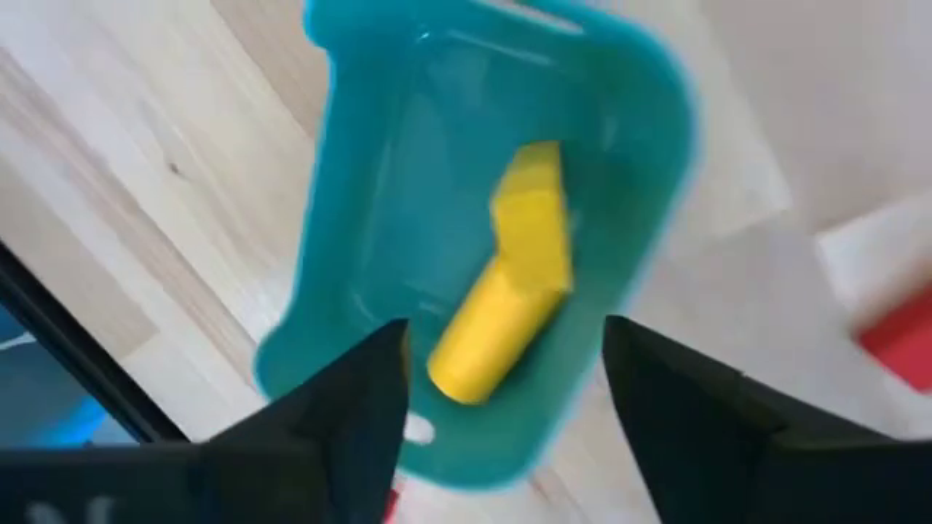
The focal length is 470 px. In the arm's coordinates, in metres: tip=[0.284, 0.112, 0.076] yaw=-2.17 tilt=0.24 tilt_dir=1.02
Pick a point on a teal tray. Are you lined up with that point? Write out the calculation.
Teal tray: at (468, 77)
Spot straight below the gripper: (541, 231)
Gap right in the image ≈ -0.029 m
Gap up in the image ≈ 0.057 m
Image right, in the arm's axes = (cos(yaw), sin(yaw)) = (cos(-2.17), sin(-2.17)) = (-0.564, -0.826)
Image up, in the arm's axes = (-sin(yaw), cos(yaw)) = (0.826, -0.564)
Move = gap right · image right + gap up · image up = -0.029 · (-0.564, -0.826) + 0.057 · (0.826, -0.564) = (0.063, -0.008) m
New position = tip + move = (0.284, 0.112) + (0.063, -0.008) = (0.347, 0.104) m
Distance to move = √(0.063² + (-0.008)²) = 0.064 m
Lined up (within 0.02 m)? 0.064 ≥ 0.02, so no
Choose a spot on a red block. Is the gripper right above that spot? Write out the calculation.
Red block: at (894, 339)
Spot straight below the gripper: (541, 231)
Gap right in the image ≈ 0.128 m
Gap up in the image ≈ -0.030 m
Image right, in the arm's axes = (cos(yaw), sin(yaw)) = (cos(-2.17), sin(-2.17)) = (-0.564, -0.826)
Image up, in the arm's axes = (-sin(yaw), cos(yaw)) = (0.826, -0.564)
Move = gap right · image right + gap up · image up = 0.128 · (-0.564, -0.826) + (-0.030) · (0.826, -0.564) = (-0.097, -0.089) m
New position = tip + move = (0.284, 0.112) + (-0.097, -0.089) = (0.187, 0.023) m
Distance to move = √((-0.097)² + (-0.089)²) = 0.132 m
Lined up (within 0.02 m)? 0.132 ≥ 0.02, so no
